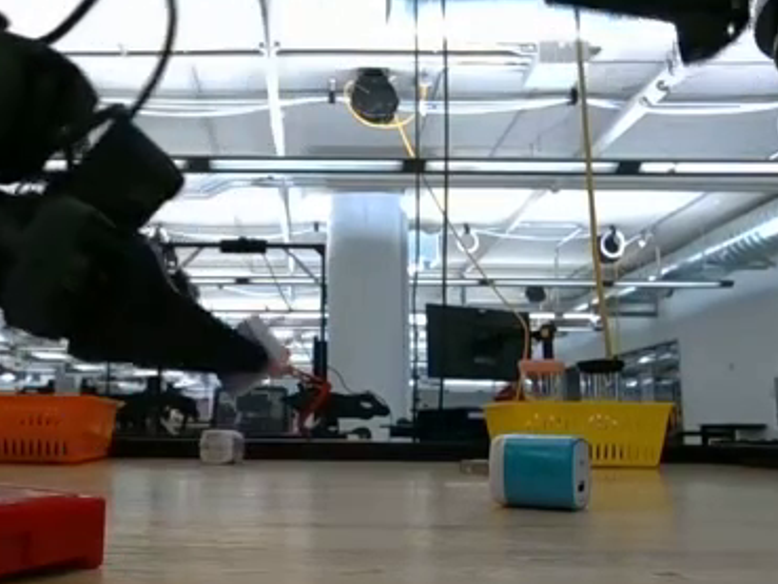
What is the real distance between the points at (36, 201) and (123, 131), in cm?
9.1
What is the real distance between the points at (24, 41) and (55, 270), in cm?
16.4
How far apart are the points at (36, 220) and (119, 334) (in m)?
0.069
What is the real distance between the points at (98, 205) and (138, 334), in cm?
6.9
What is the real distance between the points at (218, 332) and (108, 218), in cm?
7.3
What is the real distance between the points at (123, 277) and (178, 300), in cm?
2.9
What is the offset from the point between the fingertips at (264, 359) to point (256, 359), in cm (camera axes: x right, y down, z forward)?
-0.3, 0.0, -1.8
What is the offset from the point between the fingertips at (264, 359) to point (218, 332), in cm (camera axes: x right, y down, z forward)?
-2.1, -1.3, -2.1
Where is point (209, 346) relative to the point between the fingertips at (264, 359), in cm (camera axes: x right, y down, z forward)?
-2.5, -0.6, -2.2
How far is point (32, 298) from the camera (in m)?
0.263
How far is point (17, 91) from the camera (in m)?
0.352
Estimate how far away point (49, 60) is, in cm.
35.8
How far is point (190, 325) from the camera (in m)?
0.324
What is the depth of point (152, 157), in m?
0.338
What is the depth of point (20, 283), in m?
0.264
